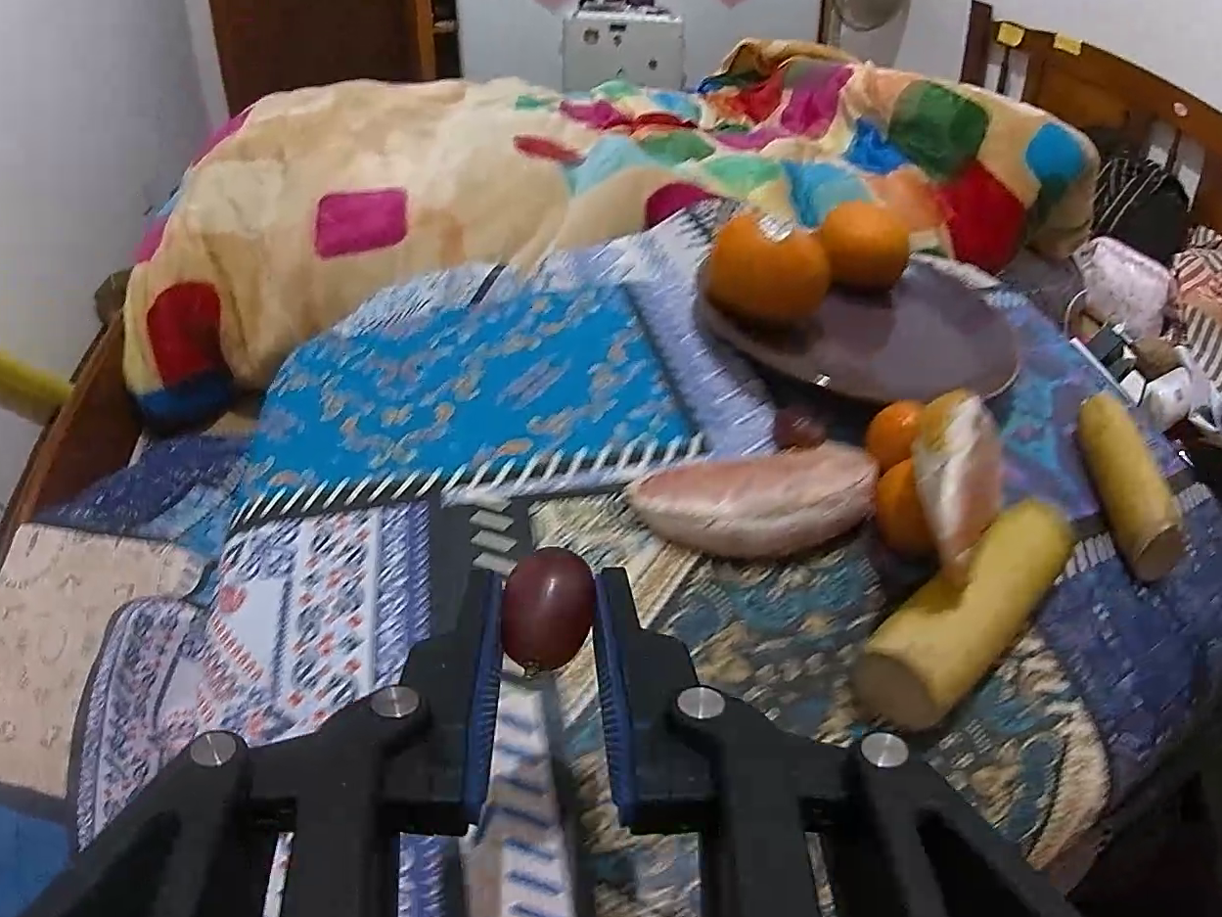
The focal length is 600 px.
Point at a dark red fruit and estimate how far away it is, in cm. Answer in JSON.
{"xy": [547, 608], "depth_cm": 10.9}
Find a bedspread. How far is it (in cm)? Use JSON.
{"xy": [374, 588], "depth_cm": 20.1}
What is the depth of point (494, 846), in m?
0.134
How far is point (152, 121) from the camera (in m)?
1.549
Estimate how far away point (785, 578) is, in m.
0.195
